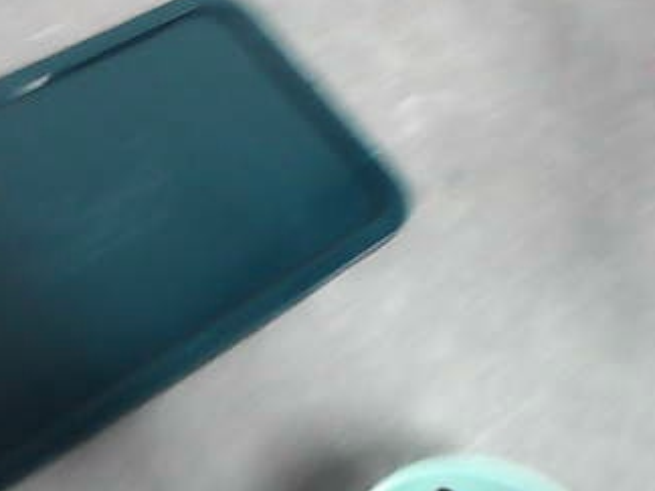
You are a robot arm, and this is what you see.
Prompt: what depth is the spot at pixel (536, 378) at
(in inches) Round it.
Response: 17 inches

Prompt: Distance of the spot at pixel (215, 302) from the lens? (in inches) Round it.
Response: 16 inches

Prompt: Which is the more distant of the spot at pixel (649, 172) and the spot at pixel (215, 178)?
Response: the spot at pixel (649, 172)

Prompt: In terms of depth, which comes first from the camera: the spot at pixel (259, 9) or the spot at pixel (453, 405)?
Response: the spot at pixel (453, 405)

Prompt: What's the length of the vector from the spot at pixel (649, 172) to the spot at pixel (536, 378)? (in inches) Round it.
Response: 6 inches

